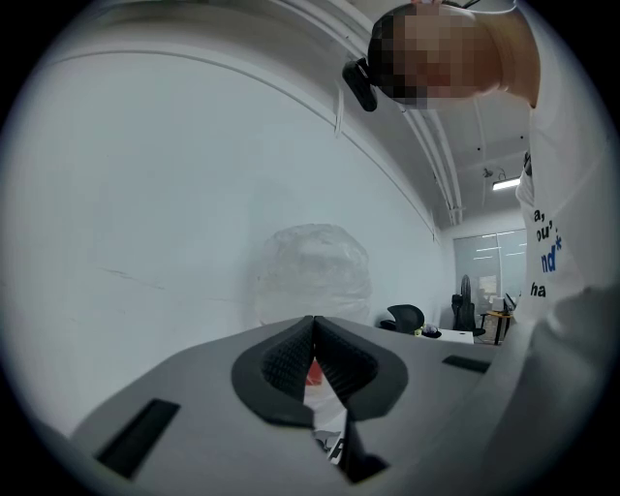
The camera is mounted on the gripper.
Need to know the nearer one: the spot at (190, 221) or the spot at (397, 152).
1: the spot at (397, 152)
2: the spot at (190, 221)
2
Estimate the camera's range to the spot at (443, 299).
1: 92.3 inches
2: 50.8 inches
1
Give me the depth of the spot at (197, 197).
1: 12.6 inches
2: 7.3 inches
1
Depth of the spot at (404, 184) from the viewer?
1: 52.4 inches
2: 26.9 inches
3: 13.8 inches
1
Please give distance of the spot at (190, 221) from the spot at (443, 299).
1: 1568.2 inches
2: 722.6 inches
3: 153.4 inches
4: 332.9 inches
3
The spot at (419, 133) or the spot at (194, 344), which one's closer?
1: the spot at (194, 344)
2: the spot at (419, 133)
1
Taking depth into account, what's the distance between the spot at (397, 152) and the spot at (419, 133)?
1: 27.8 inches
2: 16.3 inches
2
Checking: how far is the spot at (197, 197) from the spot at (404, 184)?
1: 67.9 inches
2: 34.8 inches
1
